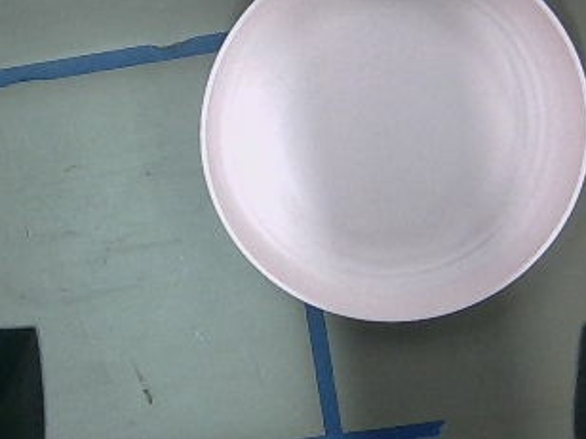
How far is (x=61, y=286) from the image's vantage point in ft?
1.628

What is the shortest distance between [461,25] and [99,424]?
0.301 meters

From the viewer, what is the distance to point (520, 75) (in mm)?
461

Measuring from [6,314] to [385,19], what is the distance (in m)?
0.265

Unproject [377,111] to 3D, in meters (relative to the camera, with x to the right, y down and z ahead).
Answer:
(0.044, -0.057, 0.469)

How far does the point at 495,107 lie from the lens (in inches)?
18.56

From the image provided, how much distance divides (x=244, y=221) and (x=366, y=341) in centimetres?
10.2

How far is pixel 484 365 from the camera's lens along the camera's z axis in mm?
516

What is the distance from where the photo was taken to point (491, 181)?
48.2 centimetres

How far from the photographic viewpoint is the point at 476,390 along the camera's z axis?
1.706ft

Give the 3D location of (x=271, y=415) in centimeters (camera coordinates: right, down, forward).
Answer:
(-1.3, 11.1, 52.1)

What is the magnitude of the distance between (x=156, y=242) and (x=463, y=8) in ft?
0.674

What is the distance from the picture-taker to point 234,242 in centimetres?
46.1

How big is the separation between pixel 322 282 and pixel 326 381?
0.220ft

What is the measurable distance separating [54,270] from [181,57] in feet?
0.457

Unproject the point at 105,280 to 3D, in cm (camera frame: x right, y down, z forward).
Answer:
(-10.4, 3.4, 49.6)

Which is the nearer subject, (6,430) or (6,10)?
(6,430)

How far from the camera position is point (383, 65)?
46.2 centimetres

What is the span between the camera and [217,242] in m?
0.492

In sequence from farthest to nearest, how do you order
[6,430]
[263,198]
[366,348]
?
1. [366,348]
2. [263,198]
3. [6,430]

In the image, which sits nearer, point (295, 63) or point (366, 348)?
point (295, 63)

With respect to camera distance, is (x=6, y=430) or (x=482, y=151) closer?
(x=6, y=430)

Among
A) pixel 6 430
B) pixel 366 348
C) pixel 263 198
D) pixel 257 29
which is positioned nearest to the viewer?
pixel 6 430
